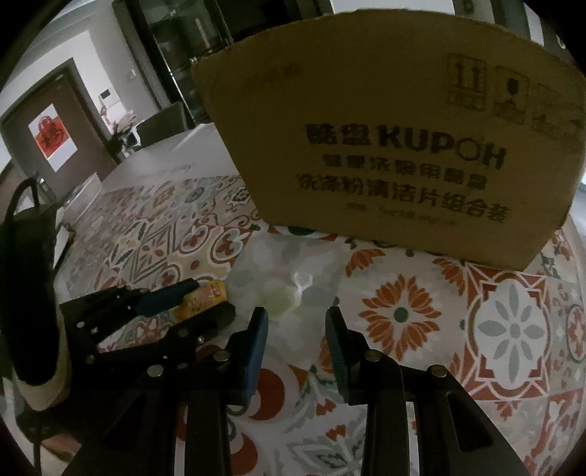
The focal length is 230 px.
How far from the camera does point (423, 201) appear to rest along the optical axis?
111mm

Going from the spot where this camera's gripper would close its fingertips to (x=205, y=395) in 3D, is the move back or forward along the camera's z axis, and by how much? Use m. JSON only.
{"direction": "back", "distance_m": 0.075}

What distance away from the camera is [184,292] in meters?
0.16

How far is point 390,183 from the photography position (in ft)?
0.37

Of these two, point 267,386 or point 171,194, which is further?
point 171,194

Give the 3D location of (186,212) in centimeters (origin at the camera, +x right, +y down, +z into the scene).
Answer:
(-14.4, -5.2, 26.9)

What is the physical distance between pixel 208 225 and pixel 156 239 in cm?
8.9

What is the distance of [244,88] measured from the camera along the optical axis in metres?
0.10

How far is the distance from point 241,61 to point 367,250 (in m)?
0.15

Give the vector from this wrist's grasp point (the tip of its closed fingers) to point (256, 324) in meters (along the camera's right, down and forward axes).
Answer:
(-0.020, -0.003, -0.031)

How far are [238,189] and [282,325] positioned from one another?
0.18 m

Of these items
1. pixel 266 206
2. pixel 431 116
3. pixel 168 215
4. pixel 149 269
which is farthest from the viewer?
pixel 168 215

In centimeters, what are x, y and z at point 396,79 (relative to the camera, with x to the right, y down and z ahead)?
(4.1, -7.1, 6.5)

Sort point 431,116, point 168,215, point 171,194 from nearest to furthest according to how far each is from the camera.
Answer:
point 431,116 → point 168,215 → point 171,194

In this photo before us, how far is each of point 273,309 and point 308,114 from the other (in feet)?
0.41

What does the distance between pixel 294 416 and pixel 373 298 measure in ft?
0.30

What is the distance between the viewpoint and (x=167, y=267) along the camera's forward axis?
0.702ft

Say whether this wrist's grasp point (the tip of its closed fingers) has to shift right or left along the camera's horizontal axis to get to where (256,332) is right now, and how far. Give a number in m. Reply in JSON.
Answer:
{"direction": "left", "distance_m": 0.018}

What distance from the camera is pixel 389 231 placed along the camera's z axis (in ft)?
0.48

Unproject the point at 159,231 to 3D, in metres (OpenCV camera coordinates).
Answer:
(-0.184, -0.027, 0.263)

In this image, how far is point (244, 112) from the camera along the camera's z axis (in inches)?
4.36

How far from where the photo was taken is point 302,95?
0.09 meters

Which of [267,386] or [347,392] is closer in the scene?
[347,392]

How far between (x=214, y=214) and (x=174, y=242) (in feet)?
0.19

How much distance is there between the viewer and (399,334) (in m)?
0.12

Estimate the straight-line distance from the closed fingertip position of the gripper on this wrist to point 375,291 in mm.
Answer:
55
